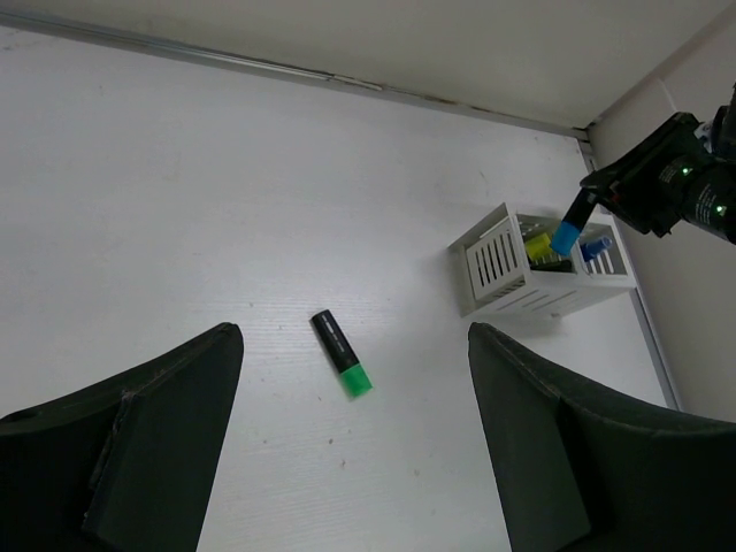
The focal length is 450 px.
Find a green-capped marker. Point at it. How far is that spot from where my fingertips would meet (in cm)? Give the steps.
Where the fingertips would meet: at (353, 331), depth ≈ 14.9 cm
Green-capped marker: at (357, 382), depth ≈ 50.8 cm
Forward = object depth - fingertip depth = 50.8 - 14.9 = 35.9 cm
Right of the fingertips ≈ -1.0 cm
Down from the fingertips ≈ 9.6 cm
Straight-line distance = √(forward² + right² + down²) = √(35.9² + (-1.0)² + 9.6²) = 37.2 cm
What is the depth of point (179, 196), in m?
0.517
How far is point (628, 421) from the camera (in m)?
0.066
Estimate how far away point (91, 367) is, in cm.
42.3
